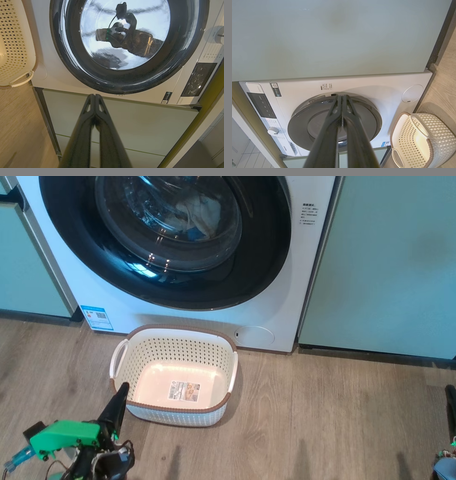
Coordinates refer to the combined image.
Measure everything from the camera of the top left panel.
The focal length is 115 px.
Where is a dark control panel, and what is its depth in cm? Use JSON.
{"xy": [199, 79], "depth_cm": 41.9}
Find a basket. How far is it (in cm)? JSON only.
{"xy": [16, 46], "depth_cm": 45.4}
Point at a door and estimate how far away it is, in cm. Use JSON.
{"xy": [127, 79], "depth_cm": 45.5}
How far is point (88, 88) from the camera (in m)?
0.54
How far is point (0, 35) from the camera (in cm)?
43.2
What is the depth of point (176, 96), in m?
0.47
